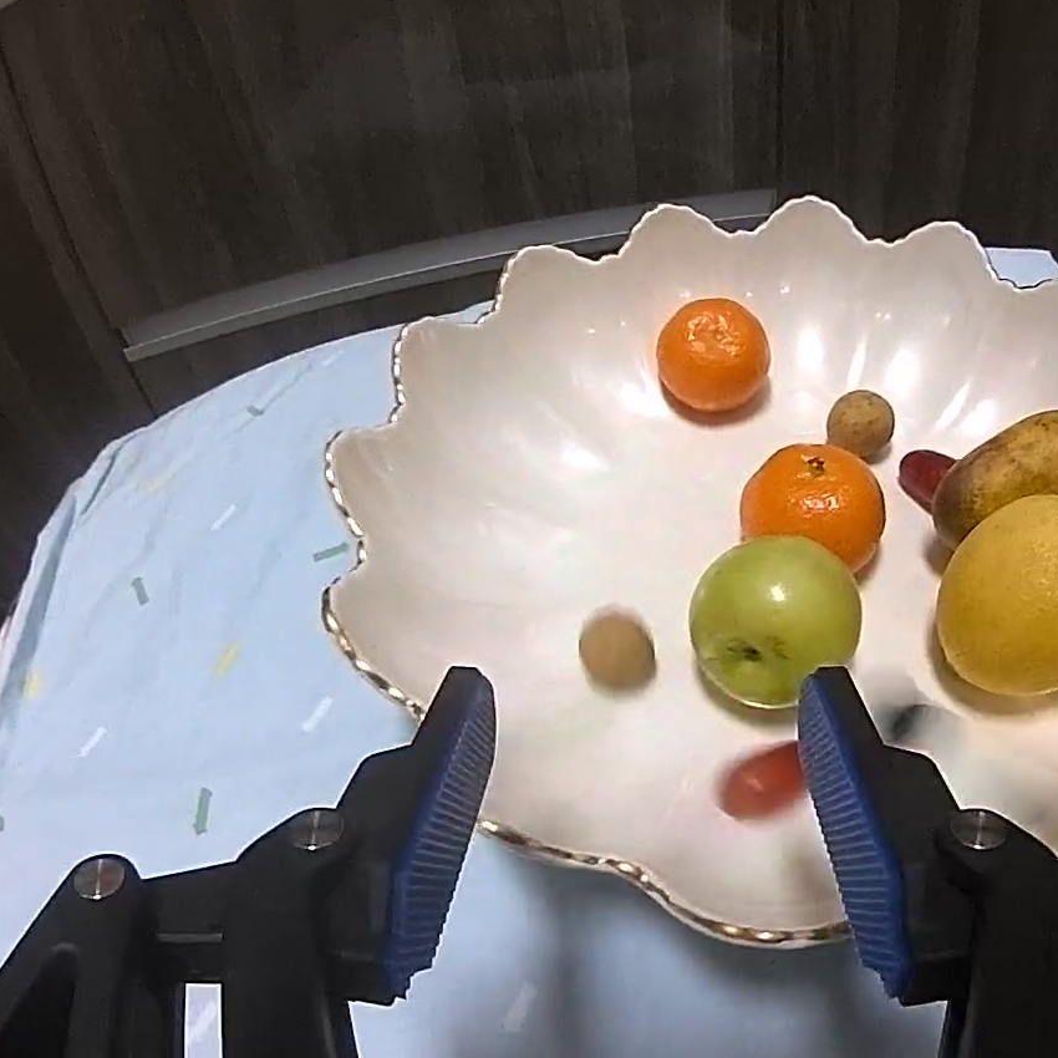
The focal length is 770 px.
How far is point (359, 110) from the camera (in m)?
0.478
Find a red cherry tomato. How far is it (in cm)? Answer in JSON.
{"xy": [762, 782], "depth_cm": 20.0}
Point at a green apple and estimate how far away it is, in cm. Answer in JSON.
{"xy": [776, 608], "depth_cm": 19.2}
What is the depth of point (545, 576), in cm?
25.8
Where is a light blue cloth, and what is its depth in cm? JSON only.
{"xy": [173, 702], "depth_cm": 22.9}
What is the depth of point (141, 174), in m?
0.460
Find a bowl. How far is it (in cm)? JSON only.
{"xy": [533, 483], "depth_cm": 28.0}
